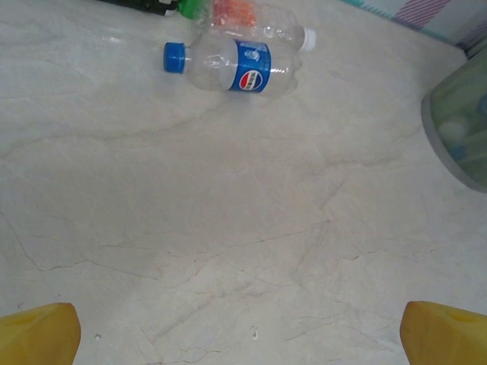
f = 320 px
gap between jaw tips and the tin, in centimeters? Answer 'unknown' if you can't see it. unknown
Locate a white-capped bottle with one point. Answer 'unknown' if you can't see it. column 266, row 20
